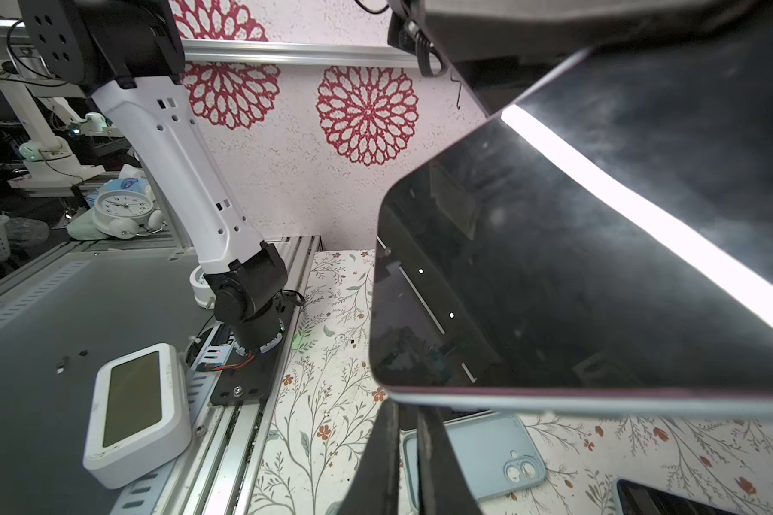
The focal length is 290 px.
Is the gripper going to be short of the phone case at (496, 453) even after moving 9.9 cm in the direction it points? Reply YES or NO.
YES
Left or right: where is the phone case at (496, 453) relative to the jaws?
Right
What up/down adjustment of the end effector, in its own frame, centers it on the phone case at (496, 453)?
Down: 25.5 cm
